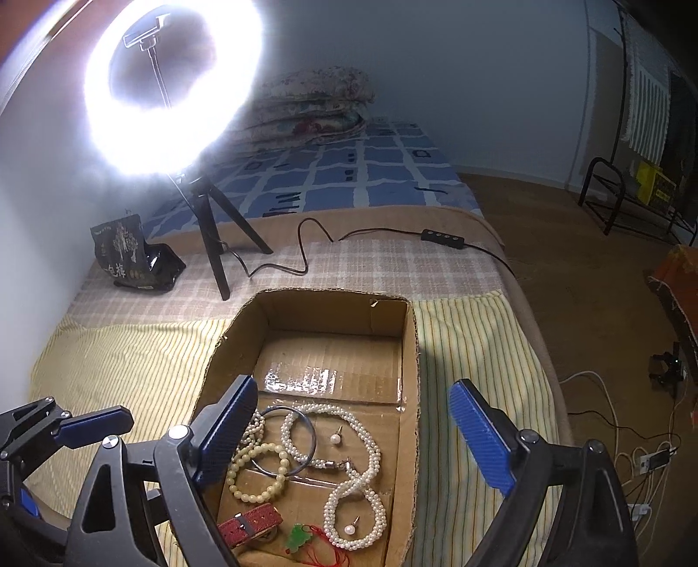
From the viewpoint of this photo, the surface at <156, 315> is 35.1 centimeters away.
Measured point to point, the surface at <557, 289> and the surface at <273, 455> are 100.6 centimeters apart.
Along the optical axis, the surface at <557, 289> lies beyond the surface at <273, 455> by 55.0 centimeters.
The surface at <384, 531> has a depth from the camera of 15.6 centimeters.
